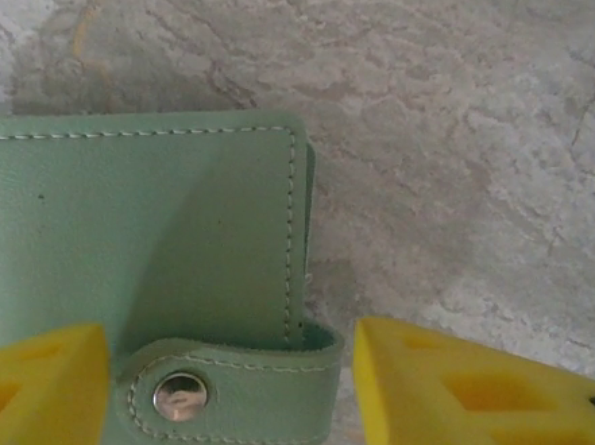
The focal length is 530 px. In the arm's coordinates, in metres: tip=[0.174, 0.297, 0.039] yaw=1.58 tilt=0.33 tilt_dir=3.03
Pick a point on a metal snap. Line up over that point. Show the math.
Metal snap: pixel (180, 398)
Going straight down, the gripper lands at: (230, 336)
Gap right in the picture ≈ -0.010 m
Gap up in the picture ≈ -0.011 m
Picture right, in the arm's axes = (cos(yaw), sin(yaw)) = (cos(1.58), sin(1.58)) = (-0.009, 1.000)
Picture up, in the arm's axes = (-sin(yaw), cos(yaw)) = (-1.000, -0.009)
Move = gap right × picture right + gap up × picture up = -0.010 × (-0.009, 1.000) + (-0.011) × (-1.000, -0.009) = (0.011, -0.010) m
Goal = tip + move = (0.174, 0.297) + (0.011, -0.010) = (0.185, 0.287) m
Length of the move = √(0.011² + (-0.010)²) = 0.015 m
Lined up before the move (within 0.02 m)? 0.015 < 0.02, so yes
